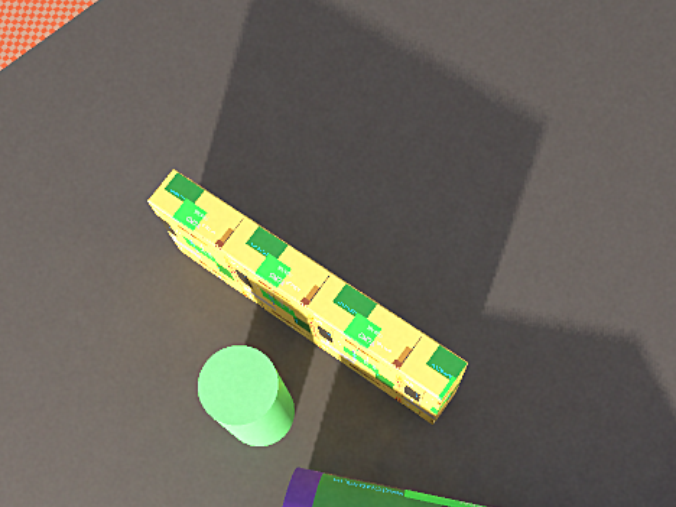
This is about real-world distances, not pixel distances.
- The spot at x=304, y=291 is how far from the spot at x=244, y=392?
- 63 mm
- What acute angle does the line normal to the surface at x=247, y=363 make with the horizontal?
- 90°
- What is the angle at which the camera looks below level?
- 69°
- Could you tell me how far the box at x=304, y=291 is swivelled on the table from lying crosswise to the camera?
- 36°
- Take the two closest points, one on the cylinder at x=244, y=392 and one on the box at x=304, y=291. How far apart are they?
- 33 mm
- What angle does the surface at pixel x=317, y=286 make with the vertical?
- 90°
